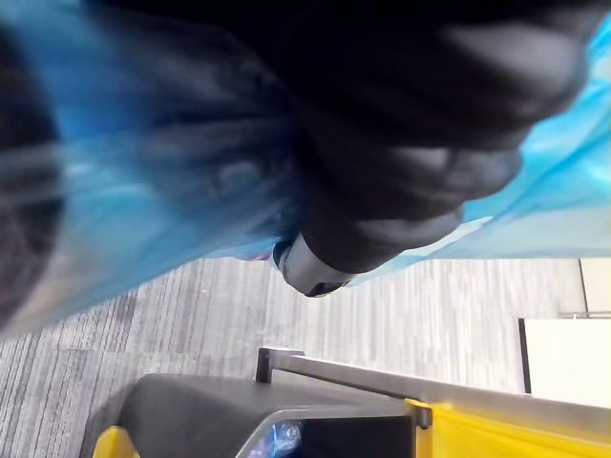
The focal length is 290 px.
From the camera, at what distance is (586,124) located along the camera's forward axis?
0.350 feet

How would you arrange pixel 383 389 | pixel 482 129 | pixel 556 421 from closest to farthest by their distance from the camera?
pixel 482 129 → pixel 556 421 → pixel 383 389

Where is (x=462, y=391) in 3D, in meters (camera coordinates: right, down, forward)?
(0.195, 0.198, 0.376)

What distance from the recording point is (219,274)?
2.120 ft

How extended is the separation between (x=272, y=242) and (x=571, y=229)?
0.142 metres

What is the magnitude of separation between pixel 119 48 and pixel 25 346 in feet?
1.925

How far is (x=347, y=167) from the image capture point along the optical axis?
63 millimetres

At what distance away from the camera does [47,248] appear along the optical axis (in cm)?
6.1

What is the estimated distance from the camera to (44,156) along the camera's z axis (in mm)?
59

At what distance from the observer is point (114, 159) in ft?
0.214

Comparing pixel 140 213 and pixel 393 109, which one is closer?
pixel 393 109

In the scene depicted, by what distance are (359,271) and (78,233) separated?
75mm

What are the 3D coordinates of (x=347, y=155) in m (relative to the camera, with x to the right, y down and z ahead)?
(0.007, -0.018, 0.061)

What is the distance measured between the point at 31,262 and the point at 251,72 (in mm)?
61

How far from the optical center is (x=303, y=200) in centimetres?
8.3

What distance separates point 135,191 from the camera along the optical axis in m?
0.070

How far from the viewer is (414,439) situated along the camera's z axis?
0.391m

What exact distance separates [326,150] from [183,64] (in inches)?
1.32

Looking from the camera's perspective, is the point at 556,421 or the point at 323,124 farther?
the point at 556,421

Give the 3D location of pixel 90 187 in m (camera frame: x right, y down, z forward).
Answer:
(-0.049, -0.012, 0.065)

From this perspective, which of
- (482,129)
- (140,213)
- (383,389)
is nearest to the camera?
(482,129)

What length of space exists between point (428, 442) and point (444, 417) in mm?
41

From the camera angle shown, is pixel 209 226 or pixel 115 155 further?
pixel 209 226
